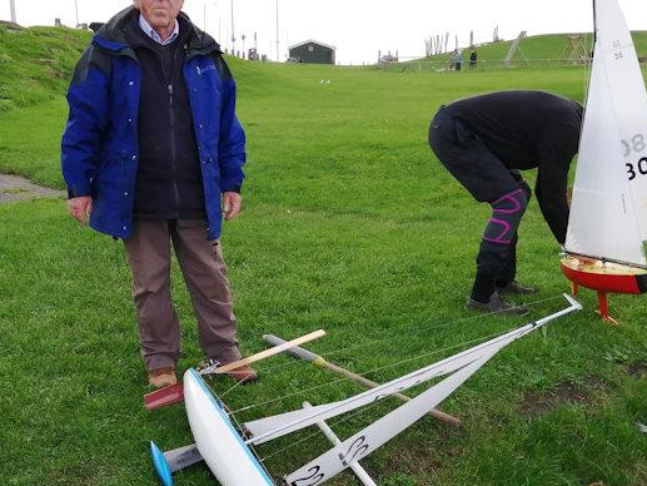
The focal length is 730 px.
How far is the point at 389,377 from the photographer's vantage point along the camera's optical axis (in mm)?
4546

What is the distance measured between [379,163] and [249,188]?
7.72 ft

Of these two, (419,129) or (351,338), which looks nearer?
(351,338)

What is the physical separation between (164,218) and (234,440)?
132 centimetres

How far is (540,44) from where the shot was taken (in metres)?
69.0

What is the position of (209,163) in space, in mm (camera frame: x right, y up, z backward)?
(-619, 433, -4063)

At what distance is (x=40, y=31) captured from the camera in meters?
26.3

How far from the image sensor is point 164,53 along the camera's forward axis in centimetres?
393

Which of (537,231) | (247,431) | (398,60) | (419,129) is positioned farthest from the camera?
(398,60)

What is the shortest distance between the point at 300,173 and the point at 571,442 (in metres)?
7.57

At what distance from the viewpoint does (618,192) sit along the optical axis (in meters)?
4.75

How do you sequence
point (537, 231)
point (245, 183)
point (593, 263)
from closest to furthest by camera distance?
1. point (593, 263)
2. point (537, 231)
3. point (245, 183)

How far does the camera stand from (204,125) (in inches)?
158

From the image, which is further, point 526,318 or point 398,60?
point 398,60

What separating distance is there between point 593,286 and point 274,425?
2555 millimetres

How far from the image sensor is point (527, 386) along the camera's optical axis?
14.8 ft

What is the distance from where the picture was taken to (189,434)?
3.86 meters

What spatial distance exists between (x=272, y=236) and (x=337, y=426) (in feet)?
12.9

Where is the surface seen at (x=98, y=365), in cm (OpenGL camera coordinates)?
(-140, -76, -462)

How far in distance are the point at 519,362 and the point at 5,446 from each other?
310cm

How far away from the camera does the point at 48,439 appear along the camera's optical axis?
382cm

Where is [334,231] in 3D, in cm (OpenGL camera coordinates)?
(13, 13, -802)

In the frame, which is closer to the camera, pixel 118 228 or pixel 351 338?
pixel 118 228
